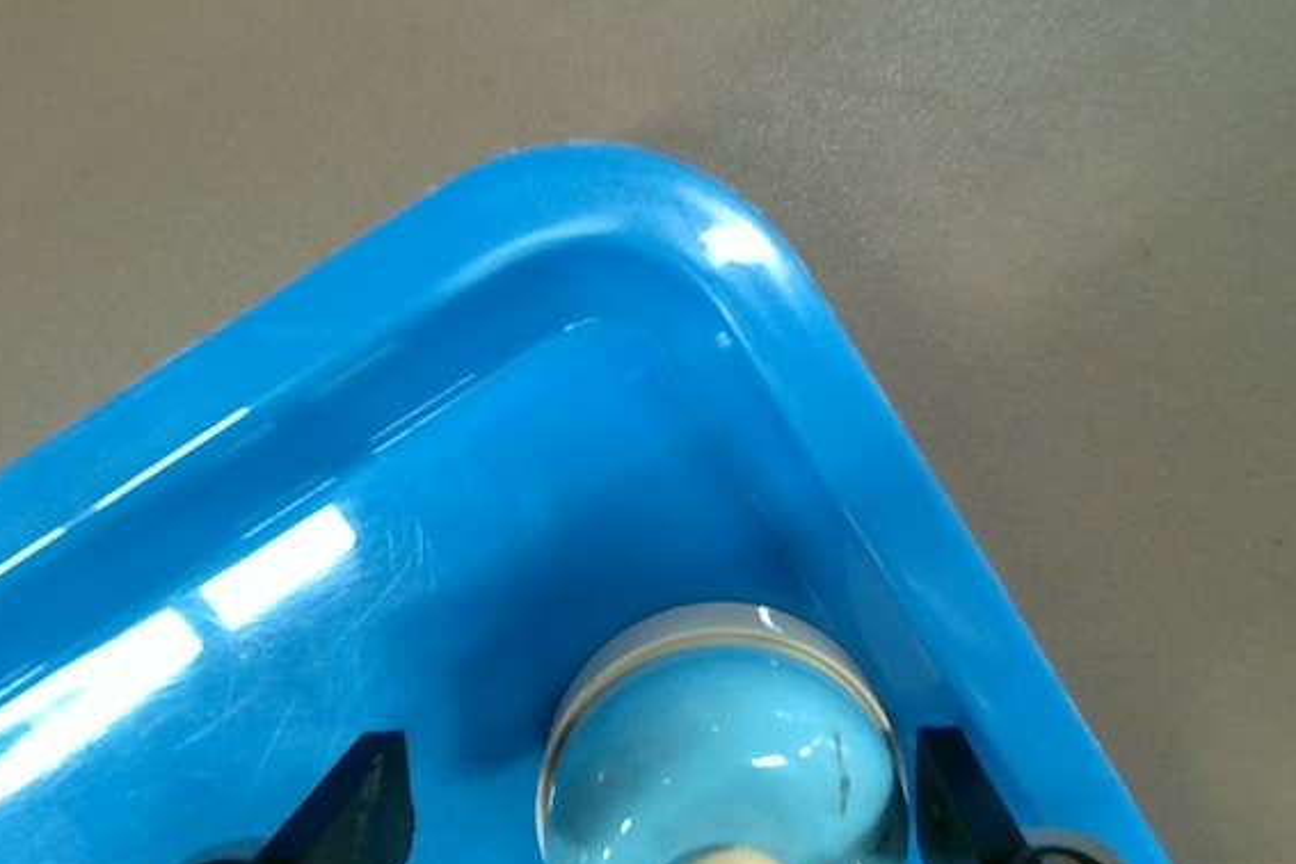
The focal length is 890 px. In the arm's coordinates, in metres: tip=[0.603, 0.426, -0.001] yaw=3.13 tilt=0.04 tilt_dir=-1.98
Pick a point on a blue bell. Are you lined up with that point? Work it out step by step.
Blue bell: pixel (728, 776)
Where the gripper would land: (662, 746)
Offset right in the picture ≈ 0.011 m
Offset up in the picture ≈ 0.012 m (as if seen from straight overhead; perspective puts the point's pixel below the landing spot)
Picture right, in the arm's axes = (cos(yaw), sin(yaw)) = (cos(3.13), sin(3.13)) = (-1.000, 0.012)
Picture up, in the arm's axes = (-sin(yaw), cos(yaw)) = (-0.012, -1.000)
Move = offset right · picture right + offset up · picture up = 0.011 · (-1.000, 0.012) + 0.012 · (-0.012, -1.000) = (-0.011, -0.012) m
New position = tip + move = (0.603, 0.426) + (-0.011, -0.012) = (0.592, 0.414) m
Distance to move = √((-0.011)² + (-0.012)²) = 0.016 m
Lined up (within 0.02 m)? 0.016 < 0.02, so yes
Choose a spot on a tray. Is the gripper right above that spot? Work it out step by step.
Tray: pixel (945, 536)
Where the gripper would land: (662, 746)
Offset right in the picture ≈ 0.043 m
Offset up in the picture ≈ 0.046 m
Picture right, in the arm's axes = (cos(yaw), sin(yaw)) = (cos(3.13), sin(3.13)) = (-1.000, 0.012)
Picture up, in the arm's axes = (-sin(yaw), cos(yaw)) = (-0.012, -1.000)
Move = offset right · picture right + offset up · picture up = 0.043 · (-1.000, 0.012) + 0.046 · (-0.012, -1.000) = (-0.044, -0.045) m
New position = tip + move = (0.603, 0.426) + (-0.044, -0.045) = (0.559, 0.381) m
Distance to move = √((-0.044)² + (-0.045)²) = 0.063 m
Lined up (within 0.02 m)? 0.063 ≥ 0.02, so no
